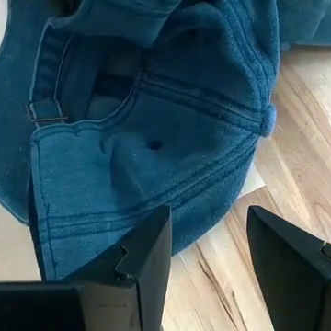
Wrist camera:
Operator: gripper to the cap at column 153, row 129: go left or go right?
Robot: Looks like left.
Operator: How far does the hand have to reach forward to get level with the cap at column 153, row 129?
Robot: Looks like 7.2 cm.
